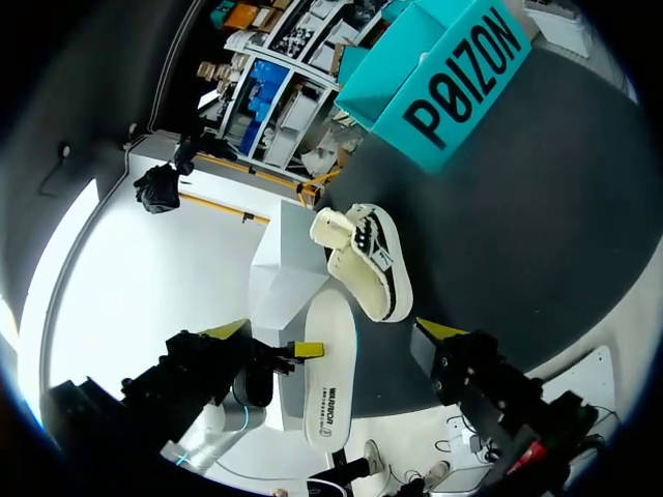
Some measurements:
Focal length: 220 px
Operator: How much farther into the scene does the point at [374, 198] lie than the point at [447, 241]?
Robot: 19.5 centimetres.
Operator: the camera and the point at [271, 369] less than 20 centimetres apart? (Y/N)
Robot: N.
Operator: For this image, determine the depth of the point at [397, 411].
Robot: 27.9 centimetres.
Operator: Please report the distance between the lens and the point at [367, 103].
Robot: 47.6 centimetres.
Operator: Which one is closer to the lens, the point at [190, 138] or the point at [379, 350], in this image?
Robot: The point at [379, 350].
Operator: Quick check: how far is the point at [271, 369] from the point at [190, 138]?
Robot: 219.2 centimetres.
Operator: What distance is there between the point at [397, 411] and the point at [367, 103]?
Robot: 68.5 centimetres.
